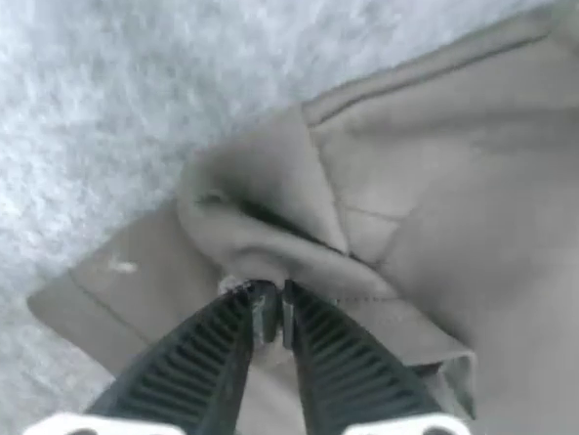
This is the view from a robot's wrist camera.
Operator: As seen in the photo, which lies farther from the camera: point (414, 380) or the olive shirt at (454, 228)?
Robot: The olive shirt at (454, 228)
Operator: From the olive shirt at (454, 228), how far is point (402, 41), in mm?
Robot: Approx. 55 millimeters
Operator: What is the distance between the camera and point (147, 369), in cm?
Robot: Approx. 9 centimeters
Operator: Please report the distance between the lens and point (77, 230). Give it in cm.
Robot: Approx. 13 centimeters
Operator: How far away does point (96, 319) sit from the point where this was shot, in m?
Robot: Approx. 0.14 meters
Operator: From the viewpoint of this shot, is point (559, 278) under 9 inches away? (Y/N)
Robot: Y
